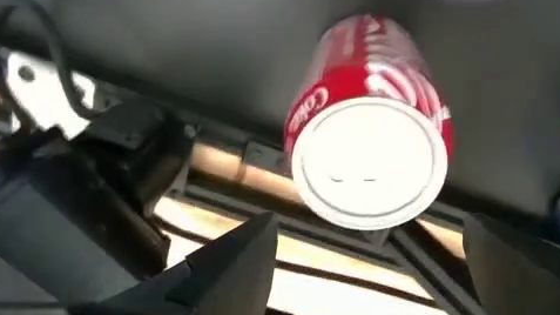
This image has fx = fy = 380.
Question: Tell me how much farther the gripper must advance to line up with the red soda can seen at (365,160).
Answer: I'd say 1.6 inches.

Question: In the wrist-mounted camera's picture, how far above or below the tool's aim does the red soda can seen at (365,160) appear?
Answer: Estimate: 0.3 inches up.

